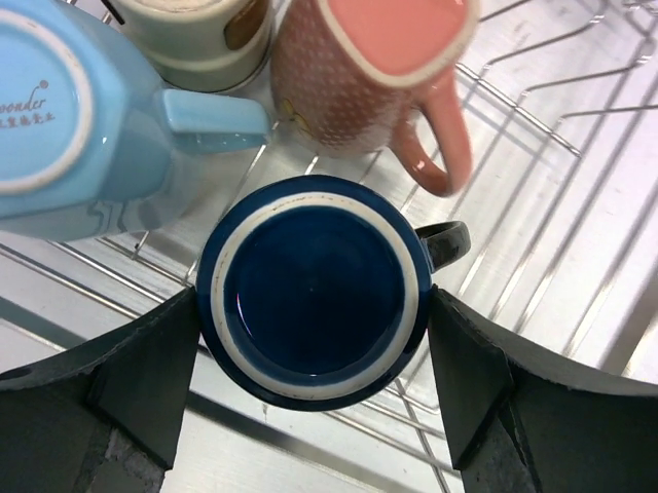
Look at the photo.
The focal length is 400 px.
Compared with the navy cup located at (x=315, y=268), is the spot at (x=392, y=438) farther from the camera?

yes

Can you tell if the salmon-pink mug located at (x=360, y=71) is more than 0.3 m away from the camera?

no

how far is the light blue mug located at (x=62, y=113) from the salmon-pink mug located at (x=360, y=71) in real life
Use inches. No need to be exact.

Close to 3 in.

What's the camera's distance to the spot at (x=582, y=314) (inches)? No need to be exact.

12 in or so.

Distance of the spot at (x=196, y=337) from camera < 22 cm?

yes

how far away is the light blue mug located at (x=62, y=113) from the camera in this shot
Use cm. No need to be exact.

10 cm, roughly.

